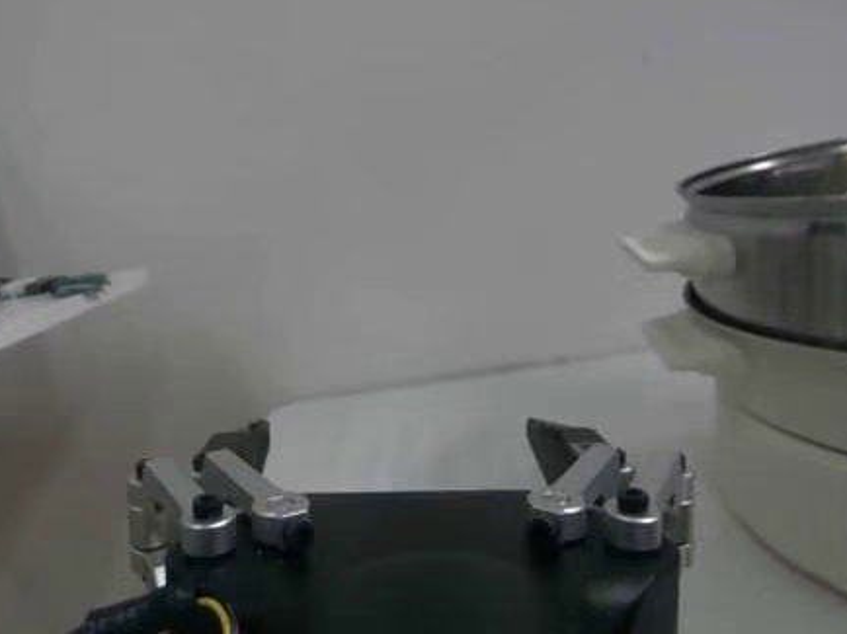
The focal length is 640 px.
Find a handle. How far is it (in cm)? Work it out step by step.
Pixel: (684, 250)
Opposite edges: (625, 248), (732, 248)
Size in pixels = 732 - 625 = 107 px
Real size ≈ 6.3 cm
Depth = focal length * real size / size in pixels = 640 * 6.3 / 107 = 37.7 cm
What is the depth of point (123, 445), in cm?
88.0
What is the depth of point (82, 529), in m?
0.915
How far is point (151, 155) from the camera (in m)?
0.803
